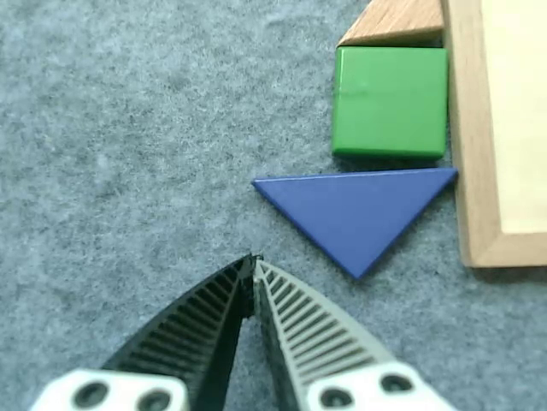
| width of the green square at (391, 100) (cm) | 3 |
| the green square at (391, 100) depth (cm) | 12 |
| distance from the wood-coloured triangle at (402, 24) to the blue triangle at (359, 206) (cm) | 6 |
